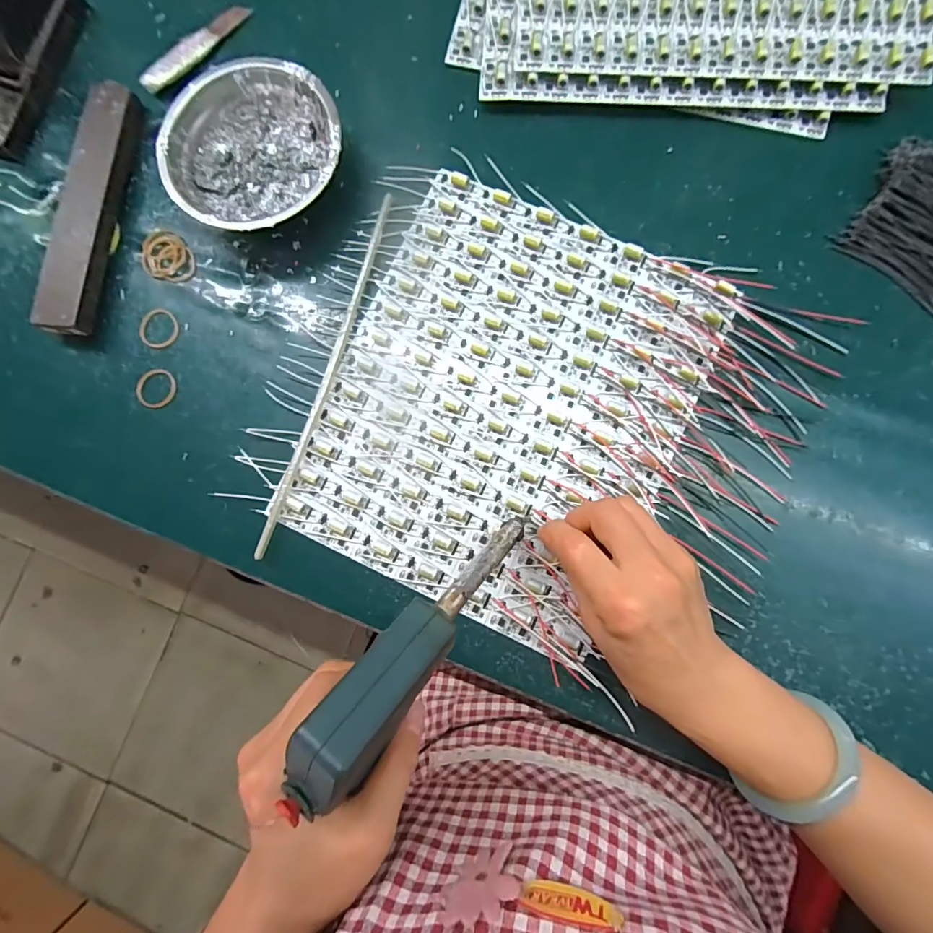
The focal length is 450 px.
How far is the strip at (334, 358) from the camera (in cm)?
32.4
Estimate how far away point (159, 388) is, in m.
0.334
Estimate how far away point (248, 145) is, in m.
0.312
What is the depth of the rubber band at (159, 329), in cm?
34.2
